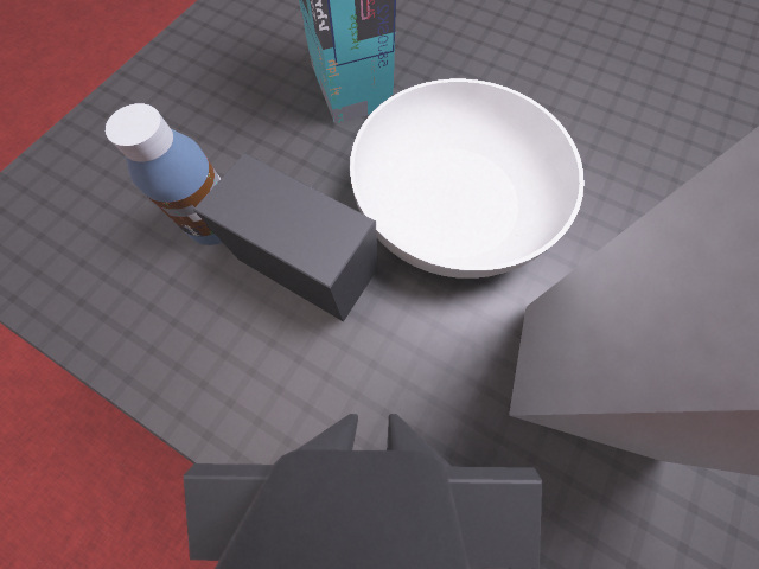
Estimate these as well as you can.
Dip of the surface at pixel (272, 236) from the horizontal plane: 0 degrees
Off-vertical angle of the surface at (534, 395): 0 degrees
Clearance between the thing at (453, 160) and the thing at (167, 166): 0.093 m
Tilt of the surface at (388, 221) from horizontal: 35 degrees
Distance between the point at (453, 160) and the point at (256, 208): 0.178 m
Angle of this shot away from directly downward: 21 degrees
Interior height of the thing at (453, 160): 0.044 m
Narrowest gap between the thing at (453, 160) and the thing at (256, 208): 0.005 m
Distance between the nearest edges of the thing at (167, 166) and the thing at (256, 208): 0.017 m
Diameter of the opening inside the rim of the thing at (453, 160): 0.158 m
